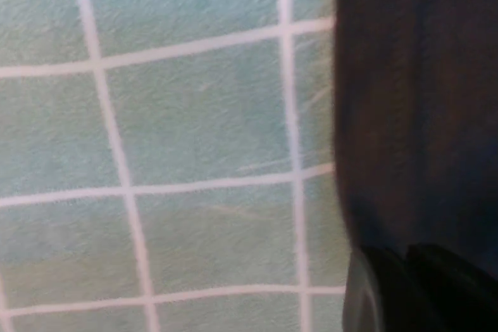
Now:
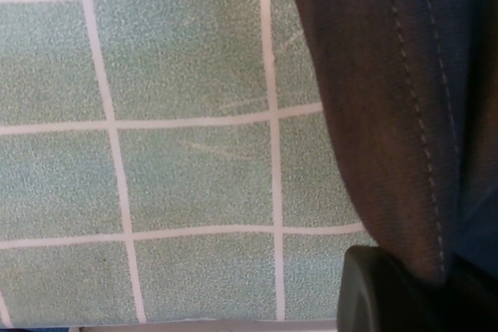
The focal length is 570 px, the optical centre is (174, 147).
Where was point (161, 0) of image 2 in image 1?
[173, 67]
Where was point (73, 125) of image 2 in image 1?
[88, 193]
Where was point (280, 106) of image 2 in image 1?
[304, 166]
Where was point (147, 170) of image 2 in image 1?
[166, 234]
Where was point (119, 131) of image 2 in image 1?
[136, 196]
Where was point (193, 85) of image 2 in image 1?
[211, 149]
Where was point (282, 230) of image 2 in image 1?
[308, 290]
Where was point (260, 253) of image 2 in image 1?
[285, 312]
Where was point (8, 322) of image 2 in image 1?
out of view
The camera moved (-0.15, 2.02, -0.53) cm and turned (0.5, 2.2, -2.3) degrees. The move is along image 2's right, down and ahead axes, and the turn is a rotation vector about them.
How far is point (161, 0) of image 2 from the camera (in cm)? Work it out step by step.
In image 1: (173, 67)
Lens distortion: small
Corrected for the turn = (173, 67) rotated by (-0.5, -2.2, 2.3) degrees = (154, 72)
Shift in y = 72 - 0 = 72 px
Pixels from centre = 72 - 147 = -75 px
Depth = (focal length * move down - pixels from centre * move ahead) / shift = (570 * 2.02 - (-75) * (-0.53)) / 72 = (1151.4 - 39.75) / 72 = 1111.65 / 72 = 15.4 cm
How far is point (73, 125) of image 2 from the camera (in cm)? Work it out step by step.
In image 1: (88, 193)
Lens distortion: small
Corrected for the turn = (88, 193) rotated by (-0.5, -2.2, 2.3) degrees = (64, 194)
Shift in y = 194 - 125 = 69 px
Pixels from centre = 194 - 147 = 47 px
Depth = (focal length * move down - pixels from centre * move ahead) / shift = (570 * 2.02 - 47 * (-0.53)) / 69 = (1151.4 - (-24.91)) / 69 = 1176.31 / 69 = 17.0 cm
